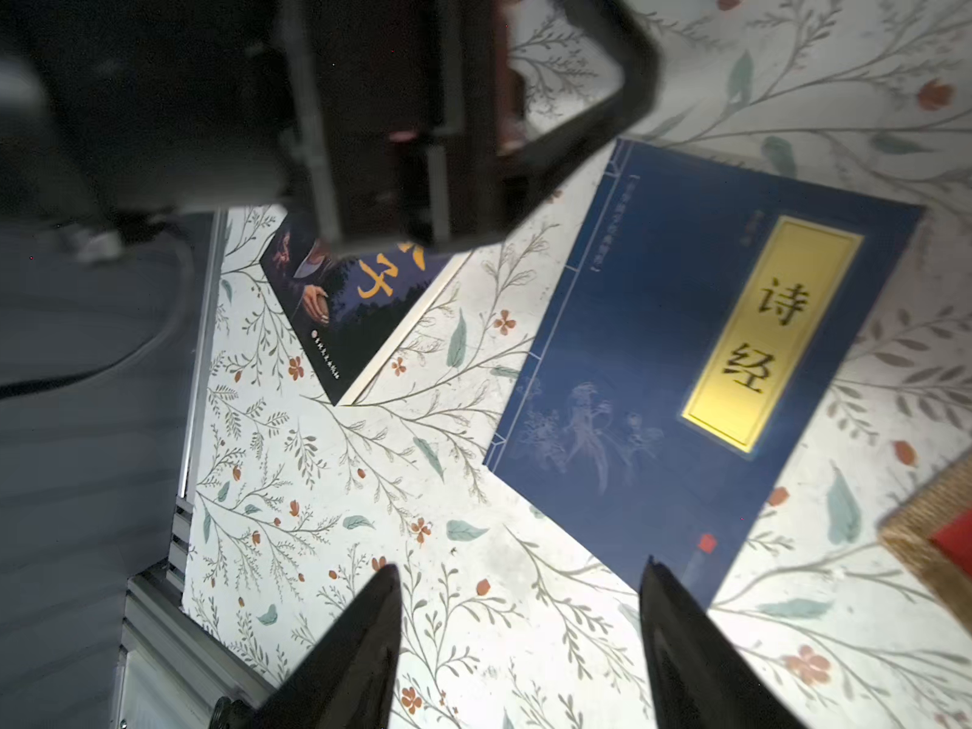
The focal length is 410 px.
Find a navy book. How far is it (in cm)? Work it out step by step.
Pixel: (688, 353)
Edge pixels: (559, 280), (811, 416)
Apparent size = sqrt((811 - 559)**2 + (416 - 280)**2) = 286 px
Real size ~ 13.5 cm
Distance = focal length * real size / apparent size = 410 * 13.5 / 286 = 19.4 cm
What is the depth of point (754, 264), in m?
0.190
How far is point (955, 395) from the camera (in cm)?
15.9
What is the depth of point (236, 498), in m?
0.360
